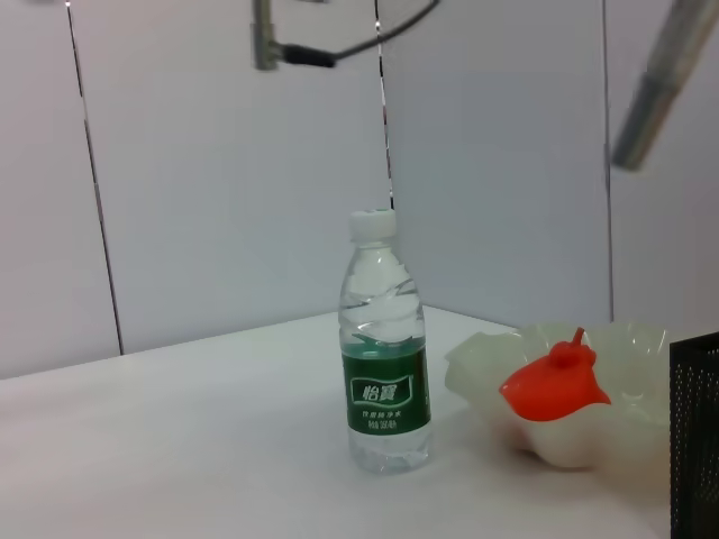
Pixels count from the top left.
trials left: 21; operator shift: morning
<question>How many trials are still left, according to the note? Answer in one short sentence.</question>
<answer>There are 21 trials left.</answer>
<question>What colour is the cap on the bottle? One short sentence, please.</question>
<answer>The bottle's cap is white.</answer>
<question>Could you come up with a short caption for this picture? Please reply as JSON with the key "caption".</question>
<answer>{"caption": "A water bottle beside a pale wavy-edged bowl on a white table"}</answer>
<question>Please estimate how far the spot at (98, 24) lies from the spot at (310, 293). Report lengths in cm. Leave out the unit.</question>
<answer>44.1</answer>
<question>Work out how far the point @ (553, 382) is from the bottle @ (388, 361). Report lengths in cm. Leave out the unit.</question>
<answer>11.5</answer>
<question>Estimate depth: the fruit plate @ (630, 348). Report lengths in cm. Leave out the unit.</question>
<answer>57.8</answer>
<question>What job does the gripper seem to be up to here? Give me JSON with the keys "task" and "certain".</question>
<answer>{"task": "possibly reaching for or moving one of the objects on the table, though nothing is clearly being held", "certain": false}</answer>
